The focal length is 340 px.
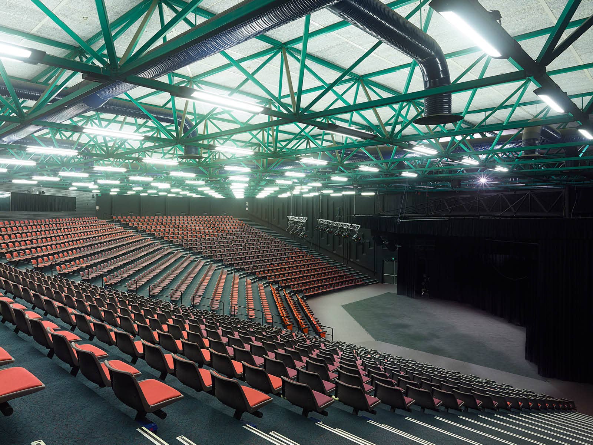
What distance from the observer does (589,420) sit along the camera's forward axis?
314 inches

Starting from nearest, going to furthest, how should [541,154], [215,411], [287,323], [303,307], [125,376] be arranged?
[125,376] < [215,411] < [541,154] < [287,323] < [303,307]

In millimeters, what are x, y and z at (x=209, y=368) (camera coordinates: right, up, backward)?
(-1366, -2302, -5422)

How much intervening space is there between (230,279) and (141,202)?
2091 centimetres

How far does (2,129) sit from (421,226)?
16793mm

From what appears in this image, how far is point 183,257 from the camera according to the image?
933 inches

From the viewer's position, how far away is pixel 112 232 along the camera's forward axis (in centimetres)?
2453

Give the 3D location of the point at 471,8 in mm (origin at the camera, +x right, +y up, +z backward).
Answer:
(1372, 1674, -2691)

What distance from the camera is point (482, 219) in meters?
14.8

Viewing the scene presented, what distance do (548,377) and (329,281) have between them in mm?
15606

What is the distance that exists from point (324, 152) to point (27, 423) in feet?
39.3

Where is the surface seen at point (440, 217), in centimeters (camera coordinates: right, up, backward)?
(795, 28, -1891)

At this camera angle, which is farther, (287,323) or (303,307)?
(303,307)

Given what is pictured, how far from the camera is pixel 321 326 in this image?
16.9 metres

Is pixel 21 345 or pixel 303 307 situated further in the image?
pixel 303 307

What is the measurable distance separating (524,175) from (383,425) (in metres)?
12.9

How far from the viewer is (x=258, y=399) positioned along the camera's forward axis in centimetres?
362

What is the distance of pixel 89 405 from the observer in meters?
3.38

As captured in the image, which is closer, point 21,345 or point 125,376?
point 125,376

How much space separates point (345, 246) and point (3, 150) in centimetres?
2438

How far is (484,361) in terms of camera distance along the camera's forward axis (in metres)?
13.7

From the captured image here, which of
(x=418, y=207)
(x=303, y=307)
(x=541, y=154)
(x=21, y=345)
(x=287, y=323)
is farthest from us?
(x=418, y=207)

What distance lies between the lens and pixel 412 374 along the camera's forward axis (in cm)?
823
